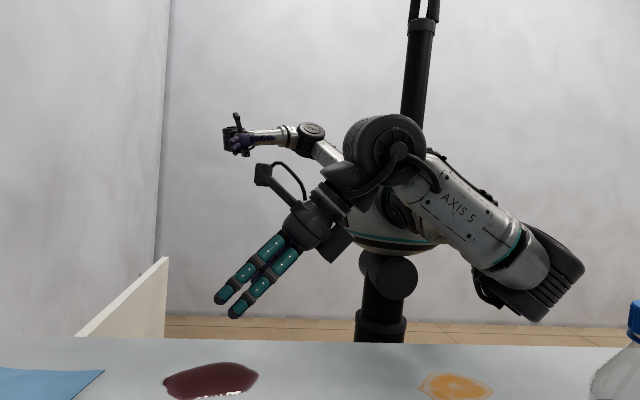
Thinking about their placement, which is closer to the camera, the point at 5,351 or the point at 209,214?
the point at 5,351

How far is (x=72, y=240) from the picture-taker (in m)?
1.462

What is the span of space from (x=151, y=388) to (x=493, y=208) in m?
0.380

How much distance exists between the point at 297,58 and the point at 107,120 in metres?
1.457

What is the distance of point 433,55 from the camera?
286.4cm

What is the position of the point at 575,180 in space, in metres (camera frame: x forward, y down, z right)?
(3.150, -0.165, 2.168)

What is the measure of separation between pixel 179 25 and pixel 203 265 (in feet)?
5.574

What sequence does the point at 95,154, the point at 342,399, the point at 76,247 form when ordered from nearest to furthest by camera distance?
1. the point at 342,399
2. the point at 76,247
3. the point at 95,154

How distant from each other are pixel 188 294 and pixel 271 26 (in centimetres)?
203.6

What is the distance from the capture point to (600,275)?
128.72 inches

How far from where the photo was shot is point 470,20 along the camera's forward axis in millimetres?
2887

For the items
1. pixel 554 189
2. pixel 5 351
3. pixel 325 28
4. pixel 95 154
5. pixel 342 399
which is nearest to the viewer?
pixel 342 399

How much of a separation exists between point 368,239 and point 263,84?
221.6 cm

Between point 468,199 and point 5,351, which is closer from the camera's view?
point 468,199

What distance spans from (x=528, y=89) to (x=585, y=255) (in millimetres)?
1527

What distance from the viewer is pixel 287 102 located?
2.723m

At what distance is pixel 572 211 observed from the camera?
3171 mm

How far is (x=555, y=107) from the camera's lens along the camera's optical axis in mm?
3063

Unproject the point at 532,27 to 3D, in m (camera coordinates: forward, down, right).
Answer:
(2.972, -1.381, 1.701)

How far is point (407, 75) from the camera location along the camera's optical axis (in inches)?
30.92

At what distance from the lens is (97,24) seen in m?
1.520

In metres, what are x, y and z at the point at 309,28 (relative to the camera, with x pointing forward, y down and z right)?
(2.702, -1.249, -0.076)

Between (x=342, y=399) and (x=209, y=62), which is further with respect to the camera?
(x=209, y=62)
